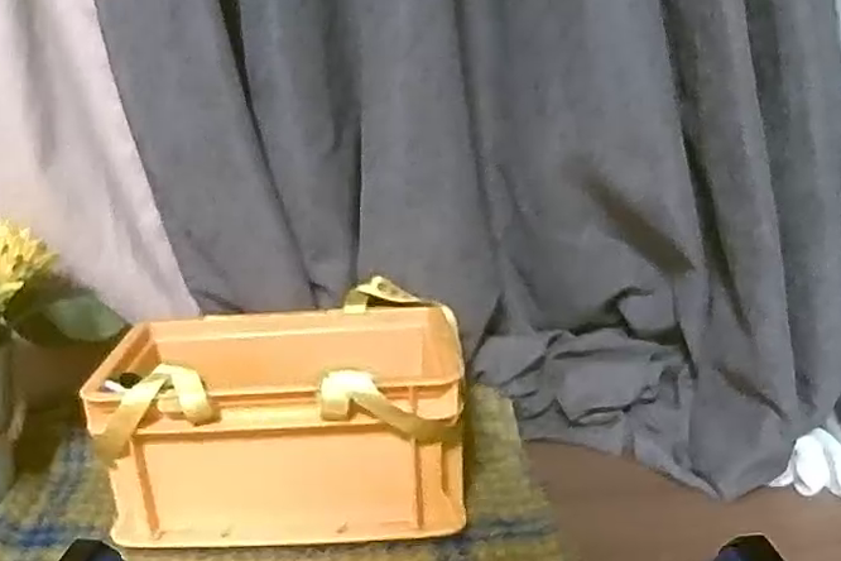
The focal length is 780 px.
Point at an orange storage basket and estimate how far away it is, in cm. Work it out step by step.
Pixel: (317, 426)
Edges: (89, 426), (462, 406)
Size in the image = √((462 − 89)² + (426 − 406)²) = 374 px
Physical size ≈ 28.2 cm
Distance = focal length × physical size / size in the image = 780 × 28.2 / 374 = 58.8 cm
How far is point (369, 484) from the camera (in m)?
0.589
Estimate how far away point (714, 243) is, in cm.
64.4
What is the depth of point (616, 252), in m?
0.720
